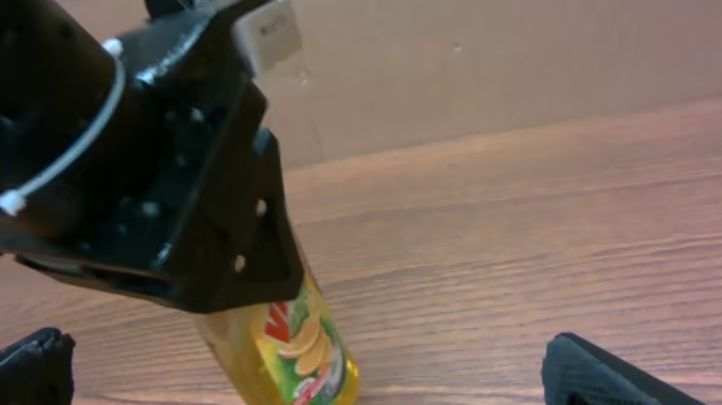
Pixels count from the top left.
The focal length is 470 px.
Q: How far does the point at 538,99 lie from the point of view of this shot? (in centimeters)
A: 57.5 centimeters
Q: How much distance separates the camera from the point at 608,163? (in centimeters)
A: 48.4 centimeters
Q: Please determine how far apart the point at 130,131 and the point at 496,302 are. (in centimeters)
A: 29.8 centimeters
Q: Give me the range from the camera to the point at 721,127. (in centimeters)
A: 49.7 centimeters
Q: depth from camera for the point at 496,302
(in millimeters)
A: 357 millimeters
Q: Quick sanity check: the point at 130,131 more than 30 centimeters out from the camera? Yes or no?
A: no
